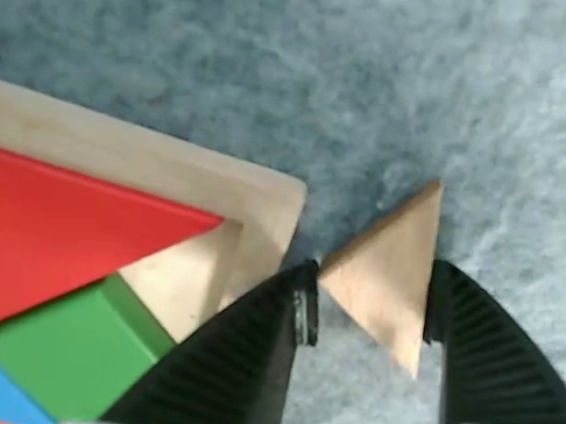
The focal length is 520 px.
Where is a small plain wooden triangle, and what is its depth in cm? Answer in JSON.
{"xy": [386, 266], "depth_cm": 10.6}
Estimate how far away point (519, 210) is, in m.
0.112
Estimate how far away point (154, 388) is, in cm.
8.3
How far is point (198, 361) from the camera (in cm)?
8.9
